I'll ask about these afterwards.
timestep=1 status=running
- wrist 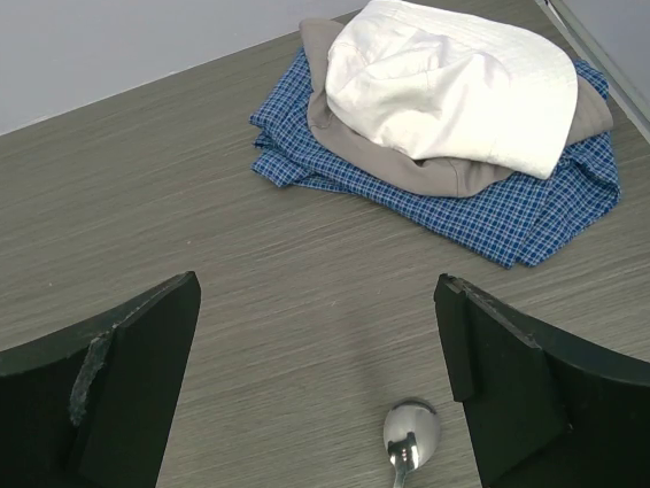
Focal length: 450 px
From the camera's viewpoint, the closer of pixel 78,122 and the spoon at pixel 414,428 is the spoon at pixel 414,428.
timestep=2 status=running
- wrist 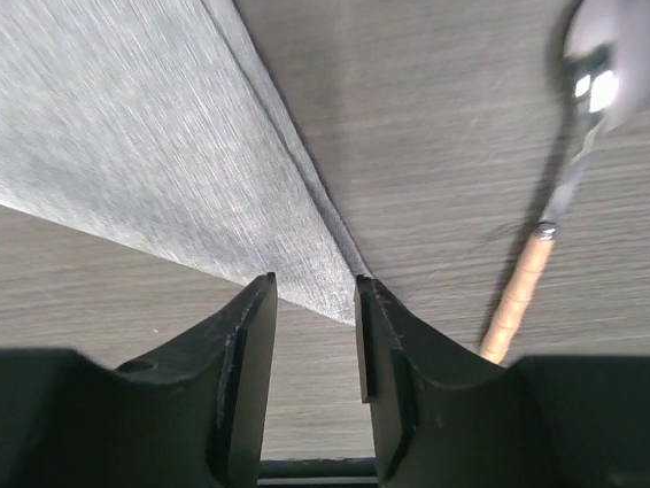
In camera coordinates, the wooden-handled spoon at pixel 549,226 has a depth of 184 mm.
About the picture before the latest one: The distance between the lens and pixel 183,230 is 450 mm.
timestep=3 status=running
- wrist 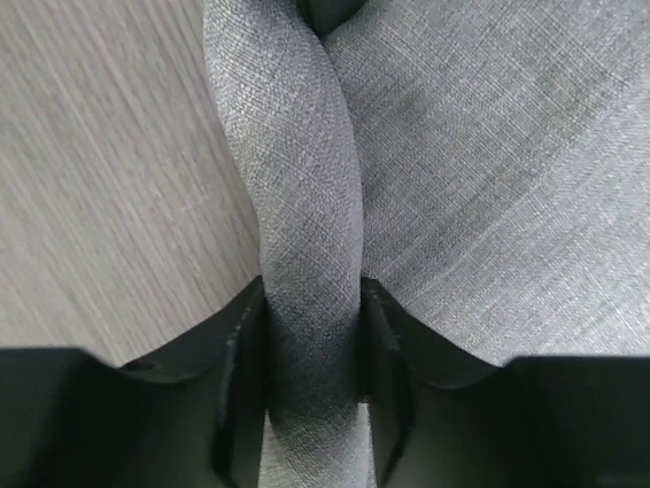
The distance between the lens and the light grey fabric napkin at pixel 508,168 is 144 mm.
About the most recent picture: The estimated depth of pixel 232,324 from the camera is 99 mm.
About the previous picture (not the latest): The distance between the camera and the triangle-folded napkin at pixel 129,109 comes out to 179 mm.
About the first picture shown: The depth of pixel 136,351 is 102 mm.
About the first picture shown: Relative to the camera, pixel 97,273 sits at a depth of 448 mm.
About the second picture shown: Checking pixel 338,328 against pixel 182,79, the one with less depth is pixel 182,79.
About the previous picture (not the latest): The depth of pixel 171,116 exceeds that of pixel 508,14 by 25 mm.
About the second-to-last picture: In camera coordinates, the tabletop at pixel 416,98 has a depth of 170 mm.
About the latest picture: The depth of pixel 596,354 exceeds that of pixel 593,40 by 34 mm.
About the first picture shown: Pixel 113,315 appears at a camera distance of 105 mm.
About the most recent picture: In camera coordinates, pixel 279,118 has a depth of 114 mm.
